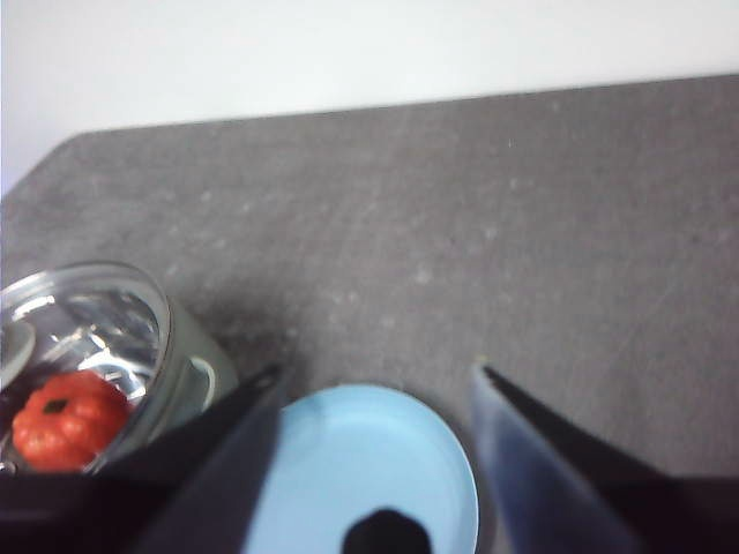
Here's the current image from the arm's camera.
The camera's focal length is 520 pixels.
In this picture, the blue plate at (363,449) is left of the gripper or right?
Answer:
left
On the wrist camera, does the arm need to shift up or down to be pointed dead at the blue plate?
Answer:
down
How far must the end effector move forward until its tips are level with the blue plate?
Answer:
0.225 m
